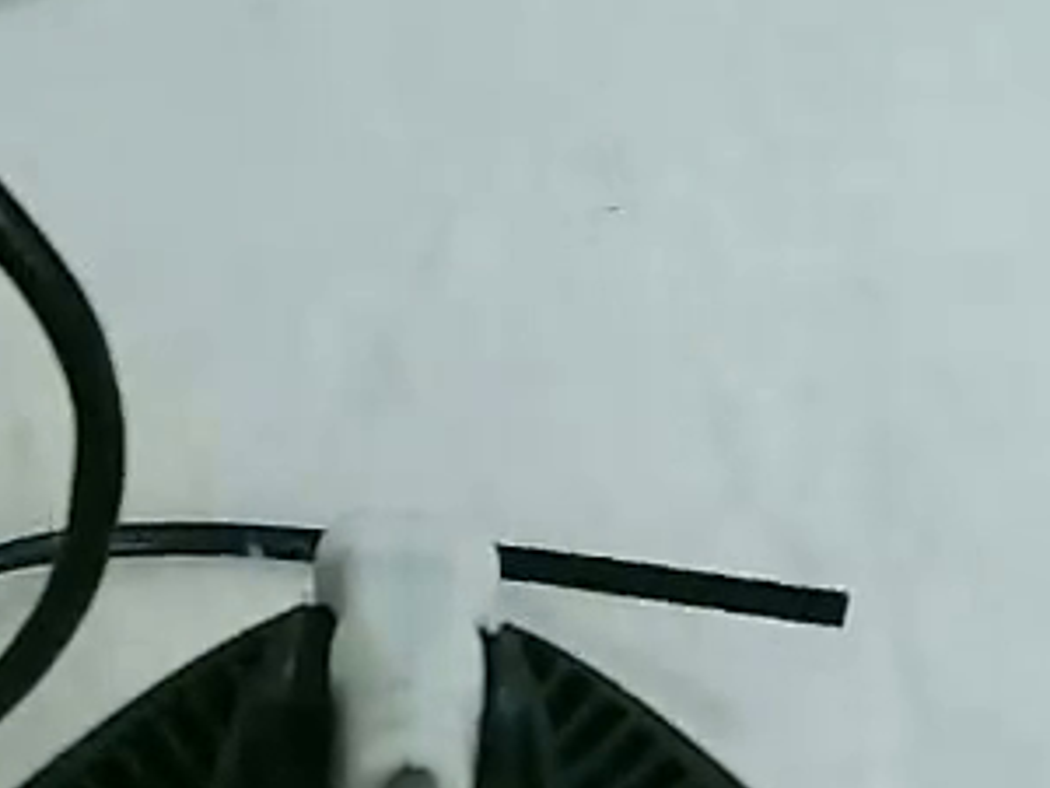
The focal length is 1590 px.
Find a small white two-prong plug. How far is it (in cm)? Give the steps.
Location: (404, 597)
Endpoints: (334, 688), (481, 688)
Size in pixels = 481 - 334 = 147 px
Real size ≈ 1.2 cm
Depth = focal length · real size / size in pixels = 1590 · 1.2 / 147 = 13.0 cm
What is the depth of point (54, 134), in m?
0.273
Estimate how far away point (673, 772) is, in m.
0.113
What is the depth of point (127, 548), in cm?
24.4
